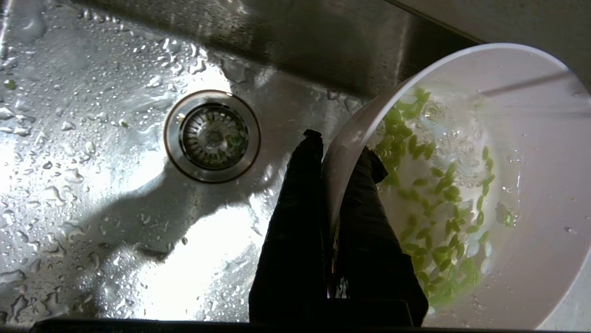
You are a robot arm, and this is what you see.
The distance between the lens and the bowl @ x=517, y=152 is 17.7 cm.
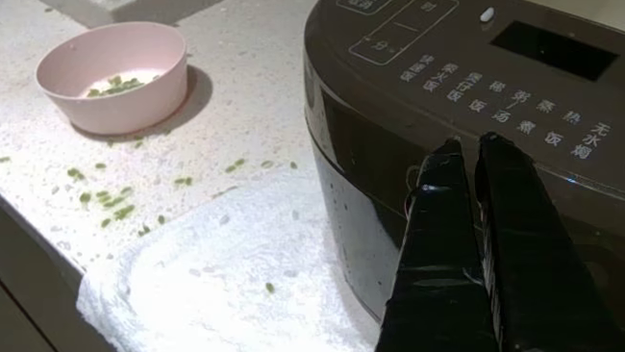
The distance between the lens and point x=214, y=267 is 40.9 cm.
